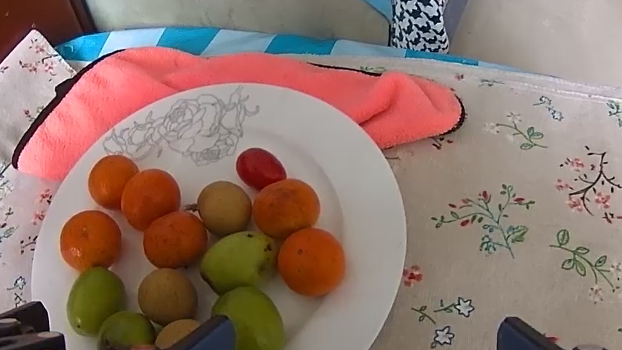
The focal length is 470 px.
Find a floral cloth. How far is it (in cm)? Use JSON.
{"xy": [571, 209], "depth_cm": 25.1}
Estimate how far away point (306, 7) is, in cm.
34.5
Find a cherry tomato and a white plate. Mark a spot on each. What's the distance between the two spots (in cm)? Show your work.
Cherry tomato: pixel (259, 167), depth: about 23.3 cm
White plate: pixel (192, 135), depth: about 26.4 cm
Difference in the image plane: about 5.5 cm
Depth difference = 26.4 - 23.3 = 3.1 cm
Straight-line distance = sqrt(difference in the image plane^2 + depth difference^2) = sqrt(5.5^2 + 3.1^2) = 6.3 cm
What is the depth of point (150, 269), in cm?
22.0
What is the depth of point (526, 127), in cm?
29.0
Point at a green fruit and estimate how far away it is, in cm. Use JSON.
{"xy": [255, 316], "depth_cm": 18.4}
